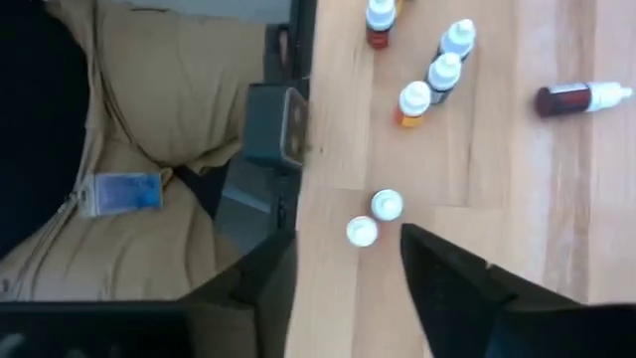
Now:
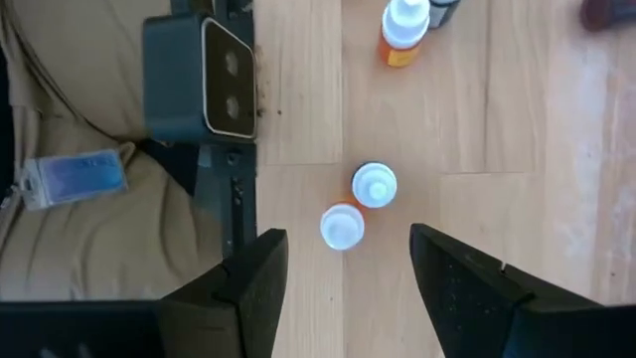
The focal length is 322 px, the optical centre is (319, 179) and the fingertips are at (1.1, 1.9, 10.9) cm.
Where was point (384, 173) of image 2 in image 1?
[394, 197]
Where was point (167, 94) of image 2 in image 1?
[259, 132]
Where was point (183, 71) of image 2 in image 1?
[272, 118]
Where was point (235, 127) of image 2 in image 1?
[294, 157]
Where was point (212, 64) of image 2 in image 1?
[289, 115]
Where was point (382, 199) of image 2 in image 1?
[392, 214]
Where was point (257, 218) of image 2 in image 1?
[297, 224]
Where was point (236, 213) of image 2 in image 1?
[280, 220]
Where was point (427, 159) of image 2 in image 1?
[425, 193]
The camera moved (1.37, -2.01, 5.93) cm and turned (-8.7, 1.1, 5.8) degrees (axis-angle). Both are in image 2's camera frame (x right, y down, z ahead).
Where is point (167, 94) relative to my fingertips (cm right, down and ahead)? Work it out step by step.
In image 1: (259, 132)
Lens distortion: small
Corrected for the turn = (259, 132) rotated by (8.7, -1.1, -5.8) degrees = (243, 87)
Shift in x = 243 - 167 = 76 px
Pixels from centre = 243 - 319 = -76 px
Depth = (focal length * move right - pixels from centre * move ahead) / shift = (322 * 1.37 - (-76) * 5.93) / 76 = (441.14 - (-450.68)) / 76 = 891.82 / 76 = 11.7 cm
Right of the camera = (x - centre x) * depth / focal length = (167 - 319) * 11.7 / 322 = -5.5 cm
Down from the camera = (y - centre y) * depth / focal length = (94 - 179) * 11.7 / 322 = -3.1 cm
From the fingertips = (right, down, depth) - fingertips = (-5.5, -3.1, 11.7) - (1.1, 1.9, 10.9) = (-6.6, -5.0, 0.8) cm
Between the fingers? no
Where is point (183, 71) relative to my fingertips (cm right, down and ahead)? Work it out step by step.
In image 1: (272, 118)
Lens distortion: small
Corrected for the turn = (272, 118) rotated by (8.7, -1.1, -5.8) degrees = (255, 71)
Shift in x = 255 - 183 = 72 px
Pixels from centre = 255 - 319 = -64 px
Depth = (focal length * move right - pixels from centre * move ahead) / shift = (322 * 1.37 - (-64) * 5.93) / 72 = (441.14 - (-379.52)) / 72 = 820.66 / 72 = 11.4 cm
Right of the camera = (x - centre x) * depth / focal length = (183 - 319) * 11.4 / 322 = -4.8 cm
Down from the camera = (y - centre y) * depth / focal length = (71 - 179) * 11.4 / 322 = -3.8 cm
From the fingertips = (right, down, depth) - fingertips = (-4.8, -3.8, 11.4) - (1.1, 1.9, 10.9) = (-5.9, -5.7, 0.5) cm
Between the fingers? no
